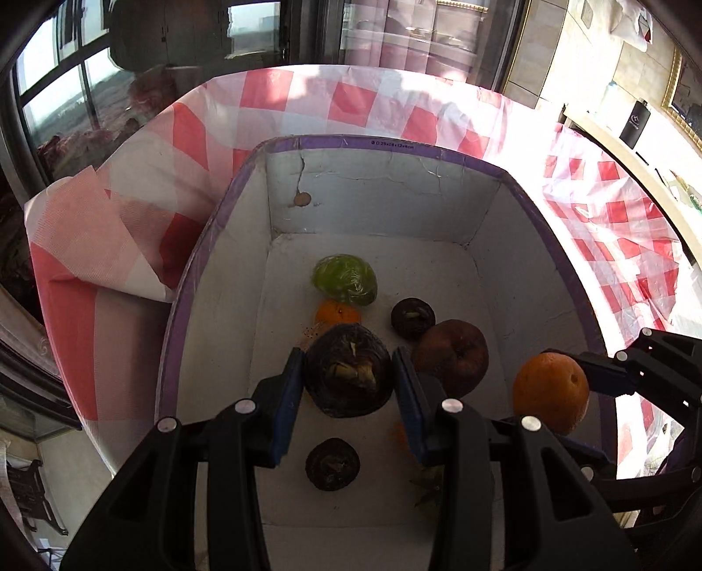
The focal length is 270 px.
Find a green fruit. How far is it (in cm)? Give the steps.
Position in the image: (345, 278)
Edges: (312, 273), (377, 284)
Apparent span = √((377 − 312)² + (284 − 273)²) = 66 px
Physical span ≈ 5.5 cm
Depth = focal length × physical span ÷ apparent span = 270 × 5.5 ÷ 66 = 22.5 cm
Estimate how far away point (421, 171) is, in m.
0.244
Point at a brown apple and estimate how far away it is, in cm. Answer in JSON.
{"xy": [452, 352], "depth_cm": 18.1}
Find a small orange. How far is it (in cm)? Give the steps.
Position in the image: (332, 312)
Edges: (317, 310), (360, 314)
Apparent span = √((360 − 317)² + (314 − 310)²) = 43 px
Physical span ≈ 3.5 cm
Depth = focal length × physical span ÷ apparent span = 270 × 3.5 ÷ 43 = 22.0 cm
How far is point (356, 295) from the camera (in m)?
0.219
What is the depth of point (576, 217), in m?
0.433
